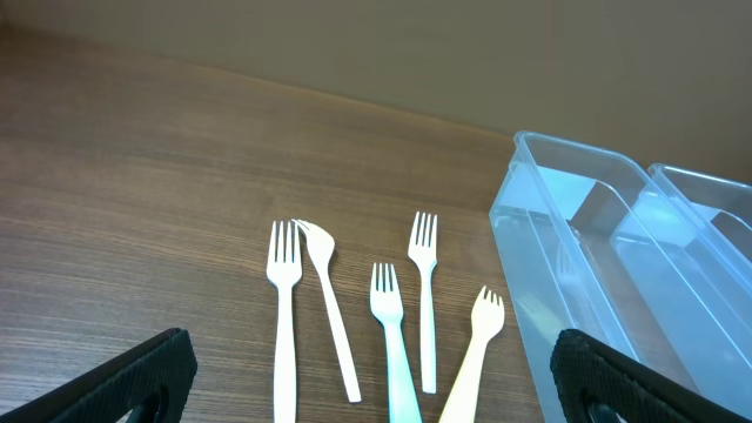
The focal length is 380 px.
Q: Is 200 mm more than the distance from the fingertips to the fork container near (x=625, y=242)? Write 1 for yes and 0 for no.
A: 0
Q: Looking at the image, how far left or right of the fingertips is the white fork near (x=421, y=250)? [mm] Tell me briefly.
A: It comes to 42 mm to the right.
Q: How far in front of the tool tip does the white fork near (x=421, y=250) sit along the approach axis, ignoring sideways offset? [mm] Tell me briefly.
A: 231 mm forward.
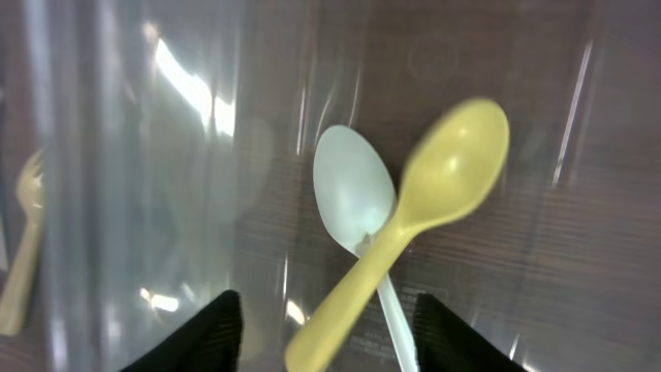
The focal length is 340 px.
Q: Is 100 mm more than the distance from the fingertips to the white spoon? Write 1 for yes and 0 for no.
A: 1
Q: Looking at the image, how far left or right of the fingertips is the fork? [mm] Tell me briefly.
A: It comes to 221 mm to the left.
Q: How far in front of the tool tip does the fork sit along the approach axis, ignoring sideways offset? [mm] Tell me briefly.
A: 110 mm forward.
